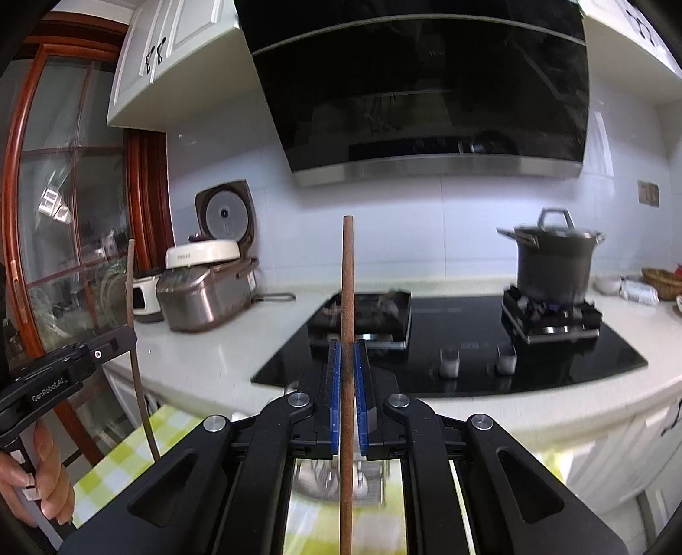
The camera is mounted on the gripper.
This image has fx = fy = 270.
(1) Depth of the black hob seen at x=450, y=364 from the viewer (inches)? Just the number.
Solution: 15.0
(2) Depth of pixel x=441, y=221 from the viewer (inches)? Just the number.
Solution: 31.0
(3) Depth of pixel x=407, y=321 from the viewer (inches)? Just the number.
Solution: 20.8
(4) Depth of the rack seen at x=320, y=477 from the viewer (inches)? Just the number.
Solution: 10.4
